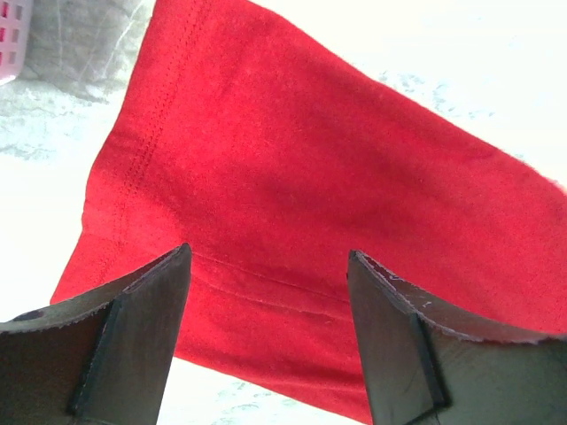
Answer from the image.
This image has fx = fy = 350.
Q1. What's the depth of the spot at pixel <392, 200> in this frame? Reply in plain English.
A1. The distance between the lens and the spot at pixel <392, 200> is 22.0cm.

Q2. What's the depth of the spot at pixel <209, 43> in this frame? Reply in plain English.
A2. The distance between the lens and the spot at pixel <209, 43> is 18.7cm.

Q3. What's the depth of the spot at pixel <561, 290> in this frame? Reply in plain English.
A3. The distance between the lens and the spot at pixel <561, 290> is 24.4cm.

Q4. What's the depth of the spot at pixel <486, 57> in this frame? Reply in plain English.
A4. The distance between the lens and the spot at pixel <486, 57> is 19.4cm.

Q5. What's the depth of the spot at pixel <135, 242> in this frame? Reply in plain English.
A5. The distance between the lens and the spot at pixel <135, 242> is 22.5cm.

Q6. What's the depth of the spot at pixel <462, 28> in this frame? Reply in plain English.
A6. The distance between the lens and the spot at pixel <462, 28> is 18.8cm.

